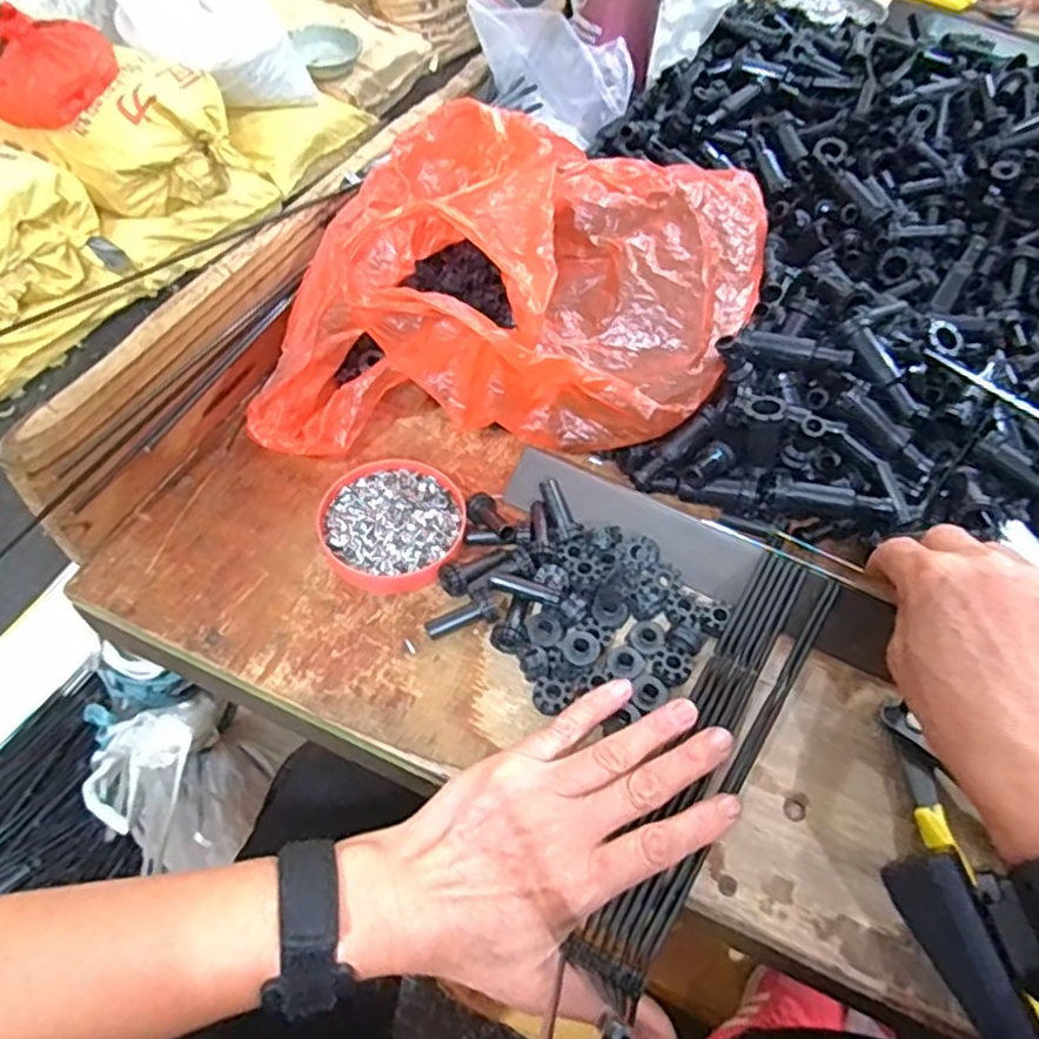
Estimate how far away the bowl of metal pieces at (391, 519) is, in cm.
42.8
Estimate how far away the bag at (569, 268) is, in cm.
45.9
